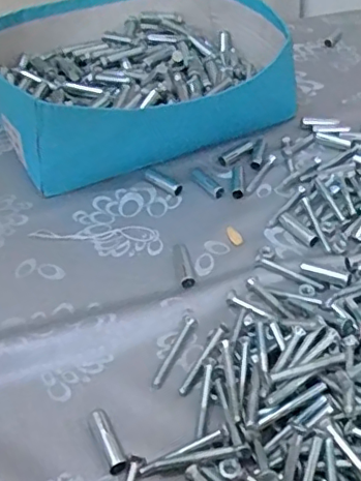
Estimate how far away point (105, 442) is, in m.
0.35
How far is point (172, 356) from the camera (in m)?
0.41
